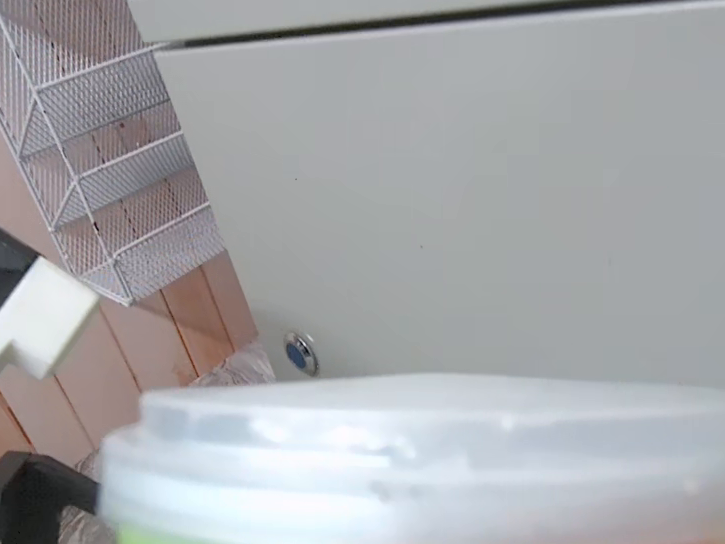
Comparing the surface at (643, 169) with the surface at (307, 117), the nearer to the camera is the surface at (643, 169).
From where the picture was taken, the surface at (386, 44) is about 9.4 inches away.
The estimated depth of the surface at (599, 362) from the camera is 8.9 inches.
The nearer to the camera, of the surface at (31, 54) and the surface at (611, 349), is the surface at (611, 349).
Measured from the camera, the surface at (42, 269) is 8.6 inches away.
